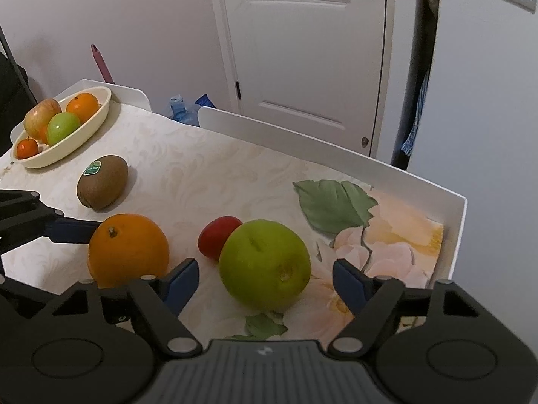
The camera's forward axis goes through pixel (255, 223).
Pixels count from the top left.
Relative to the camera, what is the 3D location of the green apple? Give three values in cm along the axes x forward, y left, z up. [14.3, -0.1, -3.5]
